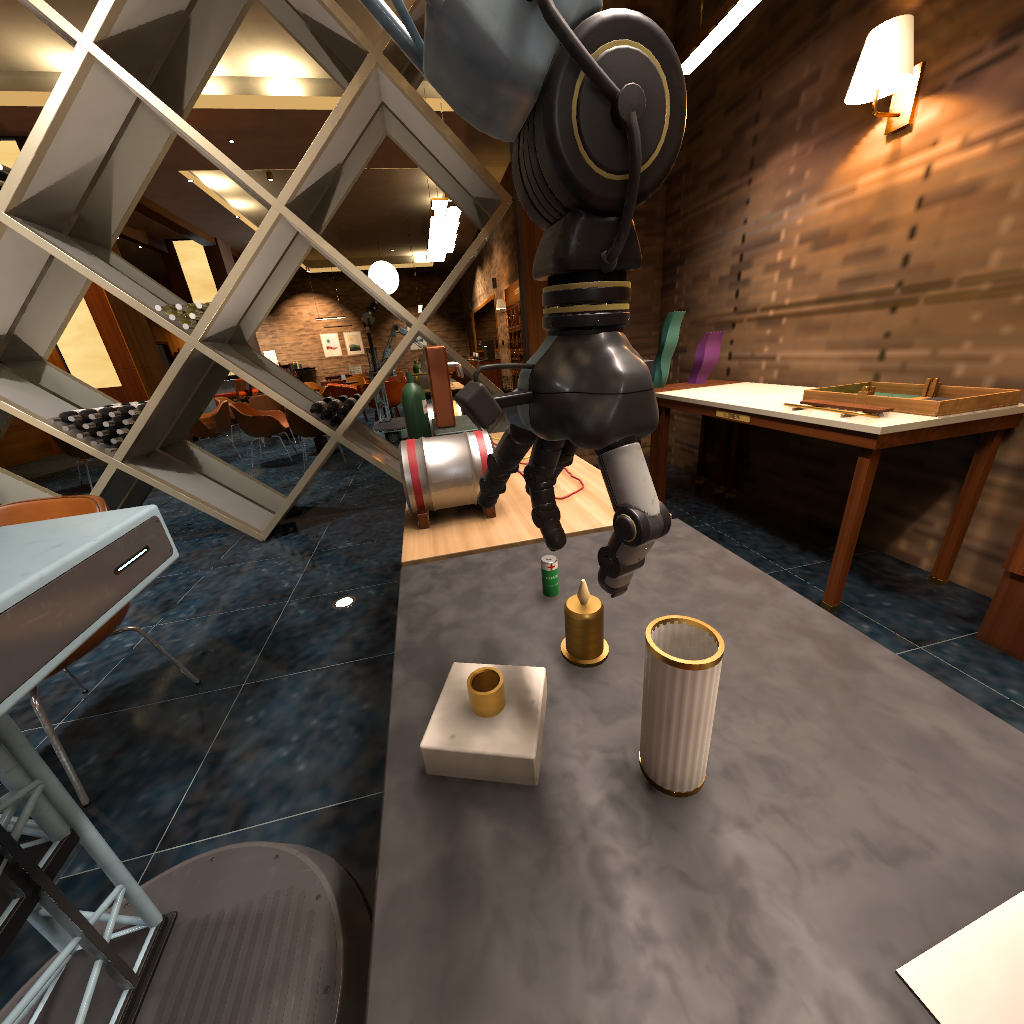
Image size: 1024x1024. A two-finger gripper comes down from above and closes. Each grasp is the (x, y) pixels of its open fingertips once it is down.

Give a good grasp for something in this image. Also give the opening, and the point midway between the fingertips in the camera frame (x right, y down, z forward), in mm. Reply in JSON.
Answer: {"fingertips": [[561, 596], [607, 601]], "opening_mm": 56, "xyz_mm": [90, 109, 501]}

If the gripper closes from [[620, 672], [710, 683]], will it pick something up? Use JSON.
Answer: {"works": false, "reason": "finger_hits_object"}

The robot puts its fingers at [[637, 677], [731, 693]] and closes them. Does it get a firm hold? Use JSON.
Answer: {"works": true}

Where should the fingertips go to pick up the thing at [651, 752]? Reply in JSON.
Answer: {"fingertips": [[631, 656], [734, 680]]}

